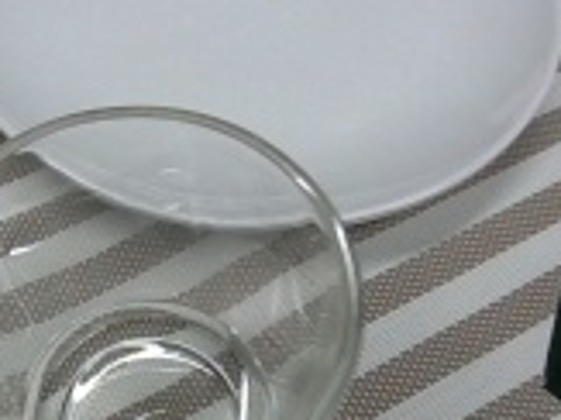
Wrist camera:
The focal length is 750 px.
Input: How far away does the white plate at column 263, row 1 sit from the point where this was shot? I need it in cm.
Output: about 26.6 cm
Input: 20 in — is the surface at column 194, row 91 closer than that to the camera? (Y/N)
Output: Y
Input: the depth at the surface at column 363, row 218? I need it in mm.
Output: about 210 mm
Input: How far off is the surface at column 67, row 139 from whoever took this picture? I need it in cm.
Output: about 13.6 cm
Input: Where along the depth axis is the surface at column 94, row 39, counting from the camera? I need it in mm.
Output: about 249 mm
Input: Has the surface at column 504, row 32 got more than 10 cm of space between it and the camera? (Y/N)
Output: Y
